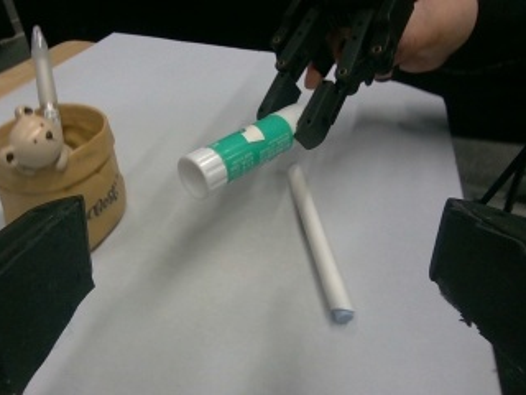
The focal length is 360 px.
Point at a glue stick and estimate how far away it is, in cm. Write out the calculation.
Pixel: (222, 160)
Edge pixels: (237, 132), (254, 166)
Size in pixels = √((254 − 237)² + (166 − 132)²) = 38 px
Physical size ≈ 2.1 cm
Distance from the camera = focal length × physical size ÷ size in pixels = 360 × 2.1 ÷ 38 = 19.9 cm
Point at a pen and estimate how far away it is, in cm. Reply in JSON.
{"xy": [38, 45], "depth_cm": 24.1}
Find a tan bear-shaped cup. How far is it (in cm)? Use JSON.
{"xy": [53, 171], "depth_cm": 20.0}
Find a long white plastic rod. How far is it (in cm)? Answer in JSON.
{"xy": [329, 275], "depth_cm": 22.4}
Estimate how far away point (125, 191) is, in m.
0.300
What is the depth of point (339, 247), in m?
0.255
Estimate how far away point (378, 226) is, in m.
0.271
